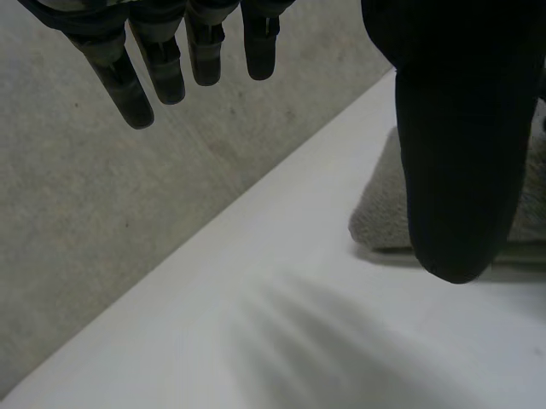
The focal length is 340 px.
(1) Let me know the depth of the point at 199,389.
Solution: The point at 199,389 appears at a camera distance of 11 in.
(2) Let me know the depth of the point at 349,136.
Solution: The point at 349,136 appears at a camera distance of 24 in.
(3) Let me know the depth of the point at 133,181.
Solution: The point at 133,181 appears at a camera distance of 25 in.
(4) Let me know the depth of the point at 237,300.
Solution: The point at 237,300 appears at a camera distance of 14 in.
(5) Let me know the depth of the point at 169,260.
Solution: The point at 169,260 appears at a camera distance of 26 in.
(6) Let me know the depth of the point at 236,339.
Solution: The point at 236,339 appears at a camera distance of 12 in.
